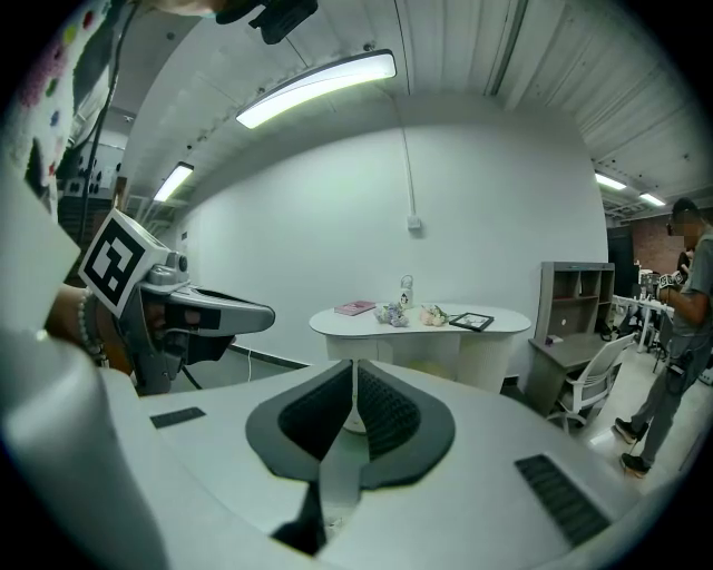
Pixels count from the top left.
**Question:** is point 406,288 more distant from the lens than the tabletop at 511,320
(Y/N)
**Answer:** Y.

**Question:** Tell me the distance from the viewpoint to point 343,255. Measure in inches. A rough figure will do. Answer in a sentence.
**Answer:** The camera sees point 343,255 at a depth of 52 in.

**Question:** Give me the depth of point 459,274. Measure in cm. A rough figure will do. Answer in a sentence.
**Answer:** In this image, the depth of point 459,274 is roughly 107 cm.

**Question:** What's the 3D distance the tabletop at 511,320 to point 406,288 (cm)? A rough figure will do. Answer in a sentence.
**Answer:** The straight-line distance between the tabletop at 511,320 and point 406,288 is 61 cm.

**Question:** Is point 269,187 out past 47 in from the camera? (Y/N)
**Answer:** Y.

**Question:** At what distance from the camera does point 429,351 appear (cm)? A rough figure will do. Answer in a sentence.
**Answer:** The distance between the lens and point 429,351 is 121 cm.

